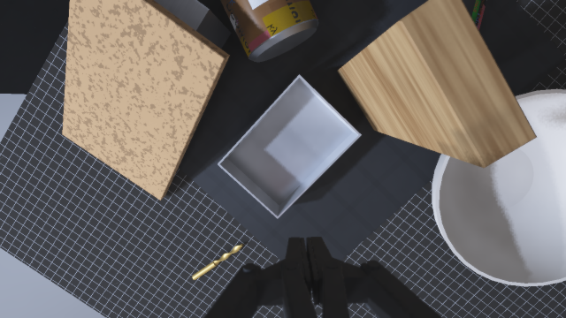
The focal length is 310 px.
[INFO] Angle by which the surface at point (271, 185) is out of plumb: 90°
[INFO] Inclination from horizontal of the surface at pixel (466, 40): 0°
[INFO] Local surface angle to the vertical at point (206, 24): 0°
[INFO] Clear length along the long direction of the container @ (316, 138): 107mm
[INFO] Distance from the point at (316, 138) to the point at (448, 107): 187mm
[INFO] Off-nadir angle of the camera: 11°
